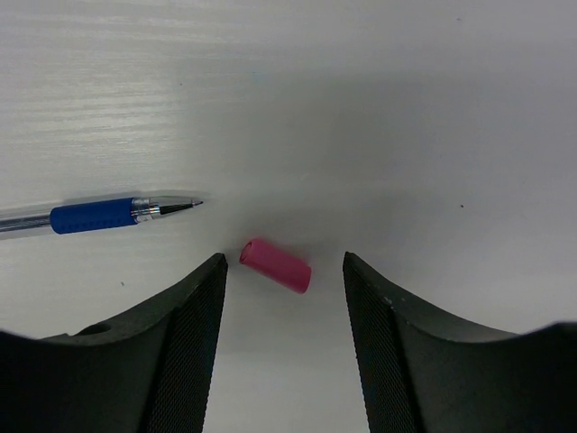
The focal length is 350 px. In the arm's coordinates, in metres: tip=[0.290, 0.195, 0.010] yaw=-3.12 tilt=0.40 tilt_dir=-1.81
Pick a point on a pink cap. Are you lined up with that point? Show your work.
Pink cap: at (271, 262)
Going straight down, the gripper lands at: (282, 266)
Offset right in the picture ≈ -0.004 m
Offset up in the picture ≈ 0.002 m
Picture right, in the arm's axes = (cos(yaw), sin(yaw)) = (cos(-3.12), sin(-3.12)) = (-1.000, -0.022)
Picture up, in the arm's axes = (-sin(yaw), cos(yaw)) = (0.022, -1.000)
Move = offset right × picture right + offset up × picture up = -0.004 × (-1.000, -0.022) + 0.002 × (0.022, -1.000) = (0.004, -0.002) m
Target = tip + move = (0.290, 0.195) + (0.004, -0.002) = (0.294, 0.193) m
Length of the move = √(0.004² + (-0.002)²) = 0.004 m
Lined up (within 0.02 m)? 0.004 < 0.02, so yes
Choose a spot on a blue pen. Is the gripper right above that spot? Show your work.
Blue pen: at (96, 216)
Going straight down, the gripper lands at: (282, 266)
Offset right in the picture ≈ -0.067 m
Offset up in the picture ≈ 0.028 m
Picture right, in the arm's axes = (cos(yaw), sin(yaw)) = (cos(-3.12), sin(-3.12)) = (-1.000, -0.022)
Picture up, in the arm's axes = (-sin(yaw), cos(yaw)) = (0.022, -1.000)
Move = offset right × picture right + offset up × picture up = -0.067 × (-1.000, -0.022) + 0.028 × (0.022, -1.000) = (0.068, -0.027) m
Target = tip + move = (0.290, 0.195) + (0.068, -0.027) = (0.358, 0.168) m
Length of the move = √(0.068² + (-0.027)²) = 0.073 m
Lined up (within 0.02 m)? 0.073 ≥ 0.02, so no
